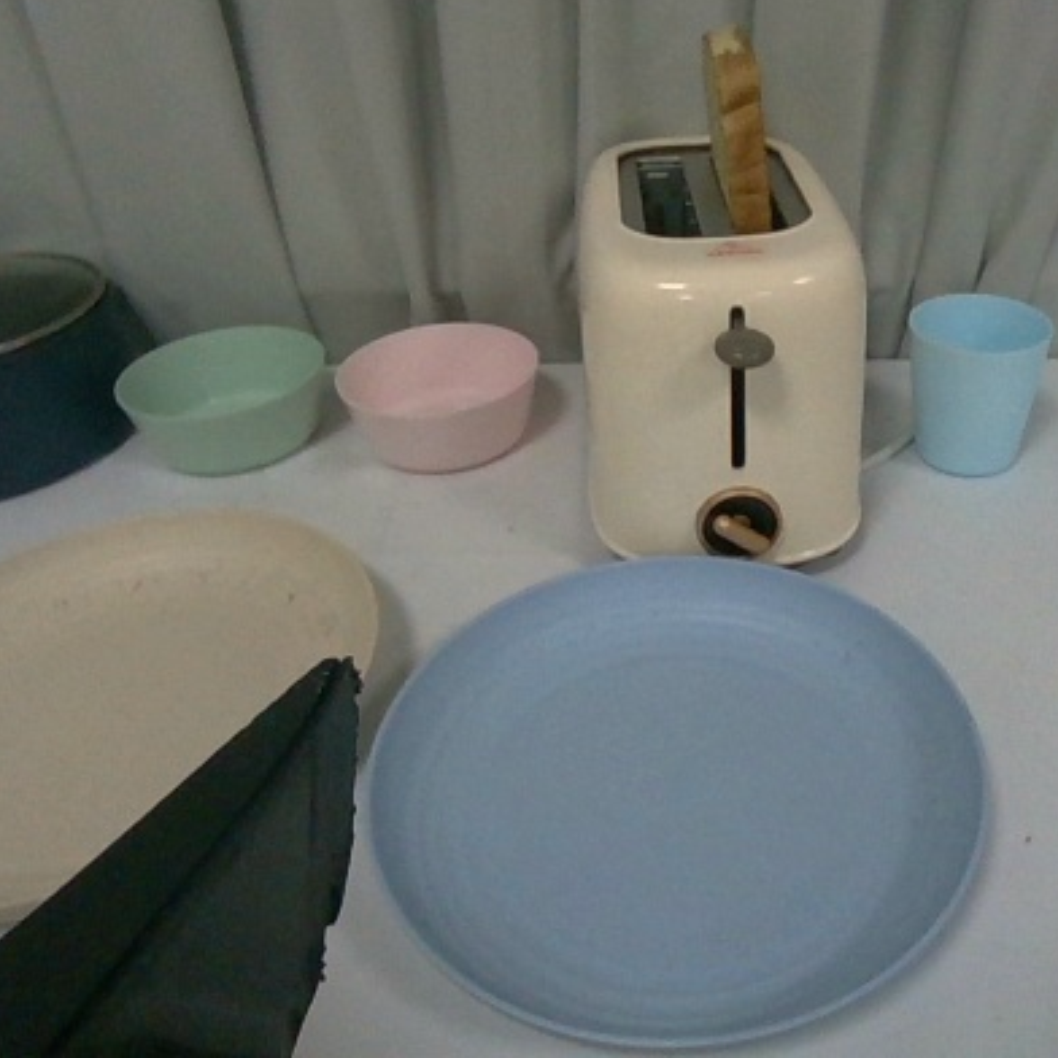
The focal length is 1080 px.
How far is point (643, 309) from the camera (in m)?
0.46
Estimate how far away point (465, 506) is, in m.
0.59
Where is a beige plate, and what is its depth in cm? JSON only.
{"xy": [12, 721], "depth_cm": 44.8}
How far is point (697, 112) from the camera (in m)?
0.62
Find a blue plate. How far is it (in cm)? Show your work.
Location: (678, 794)
Endpoints: (371, 802), (983, 802)
Span in the image = 983 - 371 = 612 px
Physical span ≈ 21.8 cm
Depth = focal length · physical span / span in the image = 1080 · 21.8 / 612 = 38.5 cm
